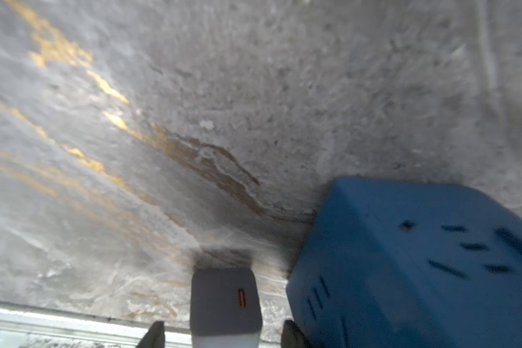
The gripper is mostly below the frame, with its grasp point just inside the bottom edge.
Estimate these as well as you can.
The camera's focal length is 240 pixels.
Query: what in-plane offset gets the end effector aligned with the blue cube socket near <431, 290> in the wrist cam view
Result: Right by 4.2 cm; up by 5.0 cm.
